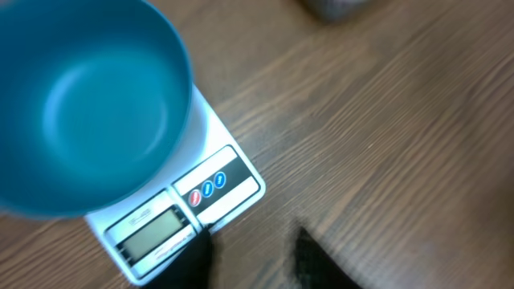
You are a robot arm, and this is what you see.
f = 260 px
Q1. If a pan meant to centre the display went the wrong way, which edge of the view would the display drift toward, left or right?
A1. Left

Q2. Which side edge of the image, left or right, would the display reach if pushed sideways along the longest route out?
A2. Right

